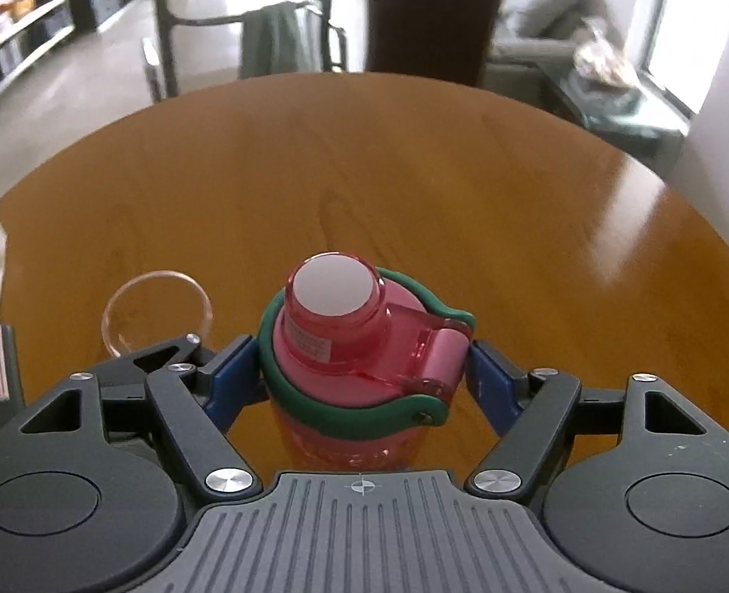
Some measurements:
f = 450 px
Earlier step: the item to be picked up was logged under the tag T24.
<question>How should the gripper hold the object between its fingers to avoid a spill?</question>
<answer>Keep it upright and grip it firmly without squeezing too hard.</answer>
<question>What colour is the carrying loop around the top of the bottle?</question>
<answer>Green</answer>
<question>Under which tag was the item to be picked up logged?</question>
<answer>T24</answer>
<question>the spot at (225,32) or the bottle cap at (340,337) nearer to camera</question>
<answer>The bottle cap at (340,337).</answer>
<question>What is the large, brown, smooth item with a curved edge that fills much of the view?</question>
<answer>It is a round wooden table.</answer>
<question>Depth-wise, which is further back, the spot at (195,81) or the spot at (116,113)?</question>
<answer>The spot at (116,113).</answer>
